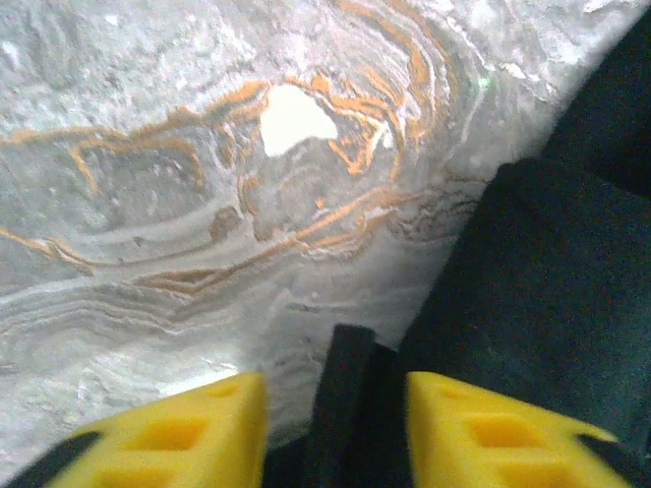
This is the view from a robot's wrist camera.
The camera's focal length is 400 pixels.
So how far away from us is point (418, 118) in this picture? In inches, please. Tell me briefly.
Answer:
Point (418, 118) has a depth from the camera of 4.8 in.
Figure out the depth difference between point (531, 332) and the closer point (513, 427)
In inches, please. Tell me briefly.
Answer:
Behind point (513, 427), at a greater camera distance, sits point (531, 332), by 1.1 in.
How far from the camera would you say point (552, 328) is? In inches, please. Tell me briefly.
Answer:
The distance from the camera to point (552, 328) is 3.8 in.
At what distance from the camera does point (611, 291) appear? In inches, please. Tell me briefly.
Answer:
In this image, the depth of point (611, 291) is roughly 3.7 in.
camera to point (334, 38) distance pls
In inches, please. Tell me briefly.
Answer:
Along the camera's viewing axis, point (334, 38) is 4.3 in out.
